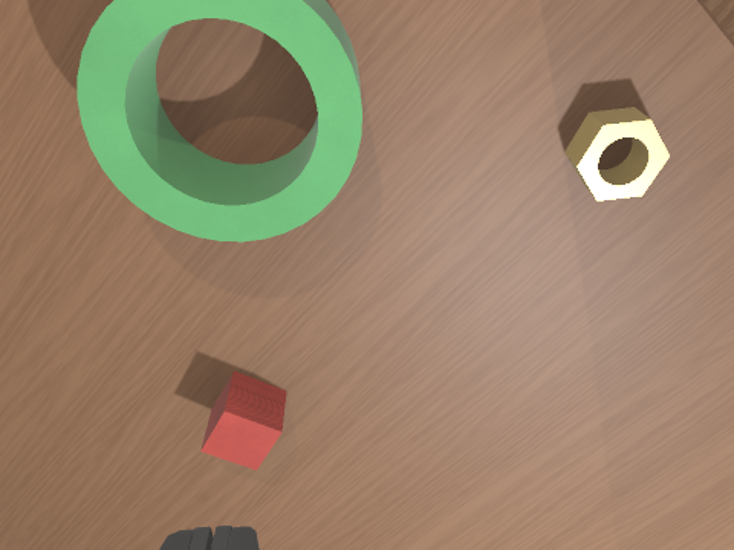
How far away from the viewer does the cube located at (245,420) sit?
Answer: Approximately 359 mm.
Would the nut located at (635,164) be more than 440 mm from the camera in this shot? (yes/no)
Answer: No.
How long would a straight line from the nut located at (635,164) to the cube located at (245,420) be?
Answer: Approximately 247 mm.
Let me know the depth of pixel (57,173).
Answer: Approximately 318 mm.
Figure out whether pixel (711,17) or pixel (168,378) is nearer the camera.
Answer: Pixel (711,17).
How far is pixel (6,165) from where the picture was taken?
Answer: Approximately 315 mm.
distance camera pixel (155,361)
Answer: Approximately 379 mm.
